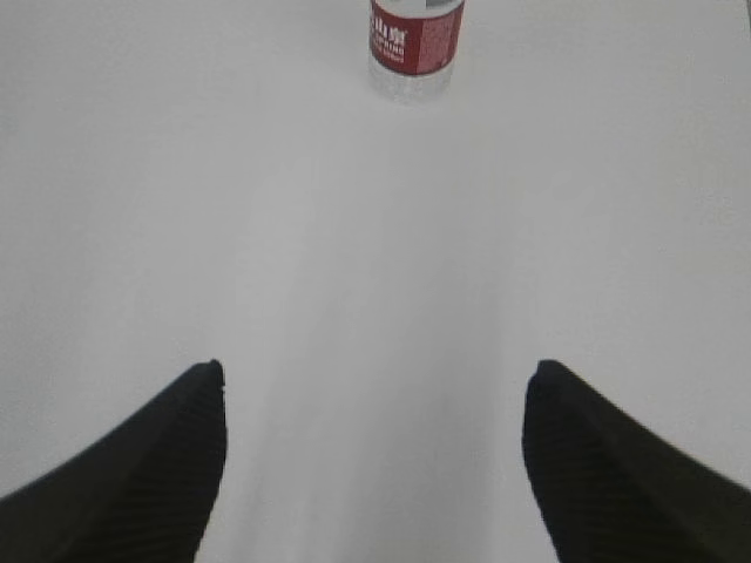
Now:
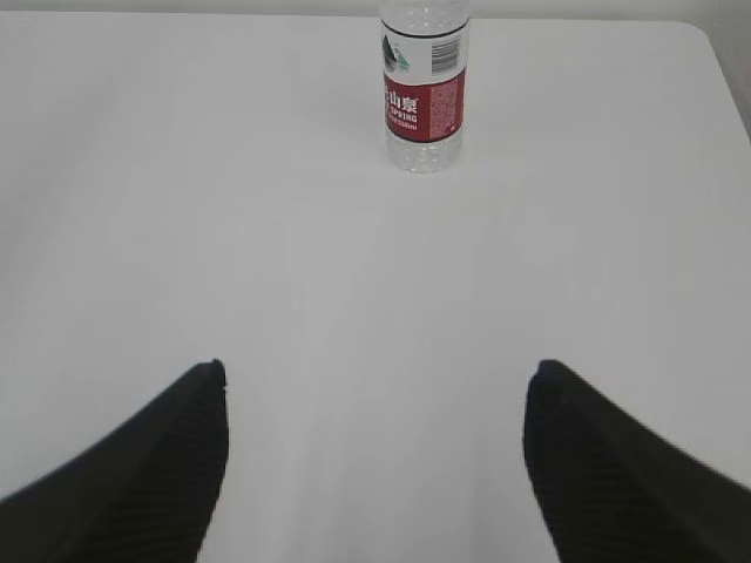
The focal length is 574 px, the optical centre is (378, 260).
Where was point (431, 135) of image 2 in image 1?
[419, 69]
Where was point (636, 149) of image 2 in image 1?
[641, 92]
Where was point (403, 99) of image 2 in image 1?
[390, 29]
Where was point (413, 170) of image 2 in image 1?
[397, 102]
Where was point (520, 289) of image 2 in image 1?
[497, 254]
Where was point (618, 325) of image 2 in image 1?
[590, 301]
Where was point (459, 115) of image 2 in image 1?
[452, 49]
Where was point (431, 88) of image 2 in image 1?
[423, 22]
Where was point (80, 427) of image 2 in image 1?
[43, 381]
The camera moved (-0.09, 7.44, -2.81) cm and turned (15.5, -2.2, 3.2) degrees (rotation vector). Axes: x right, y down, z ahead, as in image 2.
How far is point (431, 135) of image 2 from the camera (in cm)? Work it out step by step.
Same point in image 1: (419, 69)
Lens distortion: small
Without the rotation = (419, 69) rotated by (-15.5, 2.2, -3.2) degrees = (433, 228)
Disparity in y = 228 - 135 = 93 px
Pixels from centre = 228 - 260 = -32 px
Depth = (focal length * move down - pixels from centre * move ahead) / disparity = (574 * 7.44 - (-32) * (-2.81)) / 93 = (4270.56 - 89.92) / 93 = 4180.64 / 93 = 45.0 cm
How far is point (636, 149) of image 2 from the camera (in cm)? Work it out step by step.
Same point in image 1: (641, 92)
Lens distortion: small
Without the rotation = (641, 92) rotated by (-15.5, 2.2, -3.2) degrees = (651, 236)
Disparity in y = 236 - 149 = 87 px
Pixels from centre = 236 - 260 = -24 px
Depth = (focal length * move down - pixels from centre * move ahead) / disparity = (574 * 7.44 - (-24) * (-2.81)) / 87 = (4270.56 - 67.44) / 87 = 4203.12 / 87 = 48.3 cm
